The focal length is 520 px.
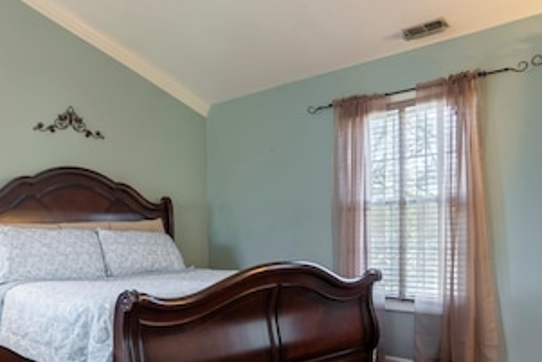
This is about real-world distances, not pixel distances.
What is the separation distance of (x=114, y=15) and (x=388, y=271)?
309 cm

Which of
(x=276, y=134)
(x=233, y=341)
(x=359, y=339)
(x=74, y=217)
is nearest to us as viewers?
(x=233, y=341)

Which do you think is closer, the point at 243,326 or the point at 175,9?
the point at 243,326

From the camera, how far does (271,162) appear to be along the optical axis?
16.5ft

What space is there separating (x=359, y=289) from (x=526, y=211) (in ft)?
3.93

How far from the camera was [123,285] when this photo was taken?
304 cm

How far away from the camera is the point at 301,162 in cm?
481

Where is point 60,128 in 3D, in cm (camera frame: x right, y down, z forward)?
(-183, -46, 438)

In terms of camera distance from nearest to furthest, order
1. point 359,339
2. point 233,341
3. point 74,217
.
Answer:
point 233,341
point 359,339
point 74,217

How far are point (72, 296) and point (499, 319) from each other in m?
2.85

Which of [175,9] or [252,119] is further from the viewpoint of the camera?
[252,119]

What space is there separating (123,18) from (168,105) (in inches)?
40.9

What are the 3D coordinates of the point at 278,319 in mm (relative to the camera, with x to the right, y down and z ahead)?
(34, 783, 2882)

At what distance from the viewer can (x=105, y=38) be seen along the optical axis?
15.7 ft

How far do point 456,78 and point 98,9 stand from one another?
2.85 m

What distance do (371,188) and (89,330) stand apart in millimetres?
2718

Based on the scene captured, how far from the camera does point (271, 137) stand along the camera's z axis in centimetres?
506

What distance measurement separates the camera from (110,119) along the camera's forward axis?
4.79m

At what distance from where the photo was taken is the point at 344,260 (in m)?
4.31

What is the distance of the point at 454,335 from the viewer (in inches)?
148

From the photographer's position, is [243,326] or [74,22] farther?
[74,22]

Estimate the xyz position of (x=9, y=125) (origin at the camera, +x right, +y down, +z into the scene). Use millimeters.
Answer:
(-2131, -462, 4051)

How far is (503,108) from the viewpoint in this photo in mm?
3901
